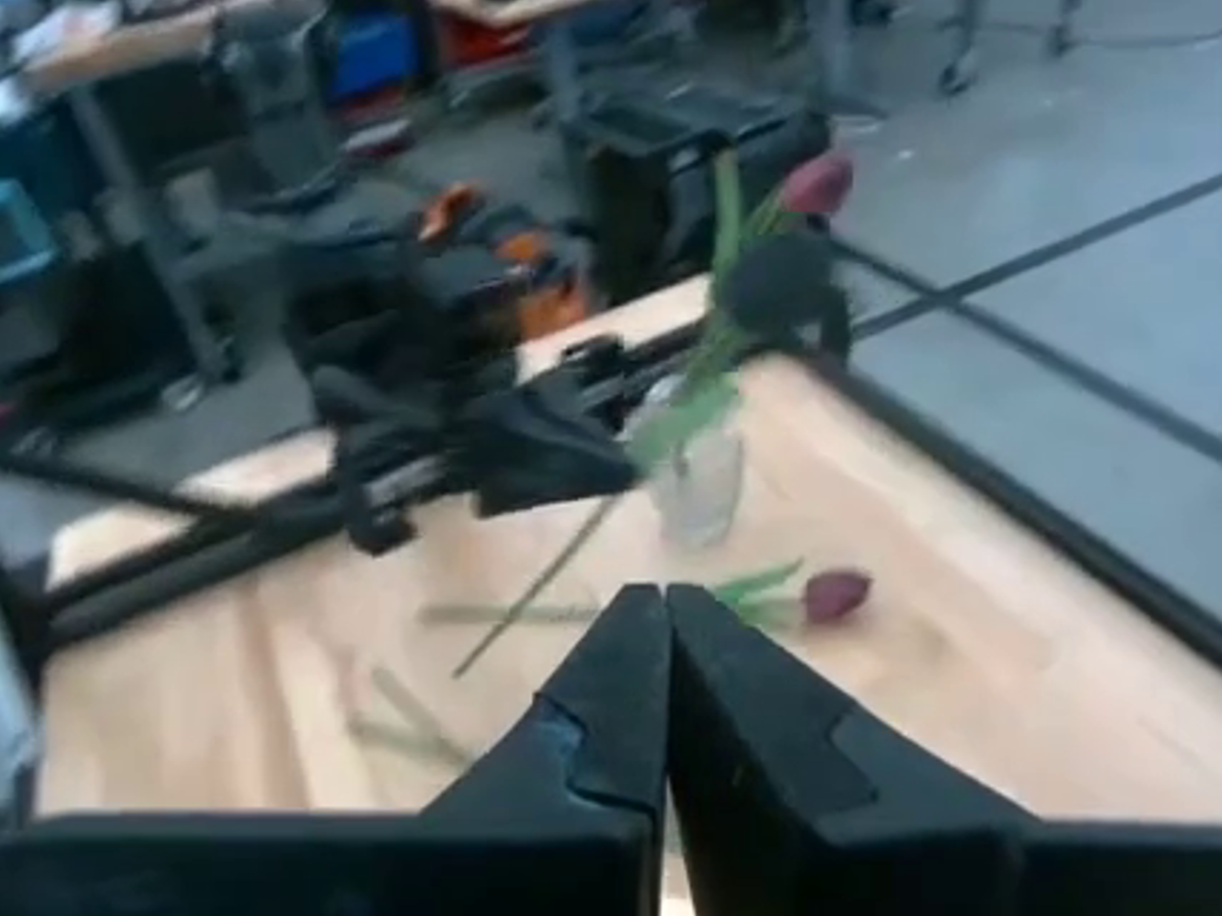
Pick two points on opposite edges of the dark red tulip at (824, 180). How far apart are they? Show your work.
Physical span ≈ 3.7 cm
Edges: (796, 209), (846, 159)
Apparent span = √((846 − 796)² + (209 − 159)²) = 71 px
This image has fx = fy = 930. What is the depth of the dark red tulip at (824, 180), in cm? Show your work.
Distance from the camera = focal length × physical span ÷ apparent span = 930 × 3.7 ÷ 71 = 48.5 cm
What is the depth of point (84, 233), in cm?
261.1
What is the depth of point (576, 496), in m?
0.418
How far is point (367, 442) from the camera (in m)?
0.399
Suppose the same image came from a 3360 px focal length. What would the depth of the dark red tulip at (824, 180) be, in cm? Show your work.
Distance from the camera = focal length × physical span ÷ apparent span = 3360 × 3.7 ÷ 71 = 175.1 cm
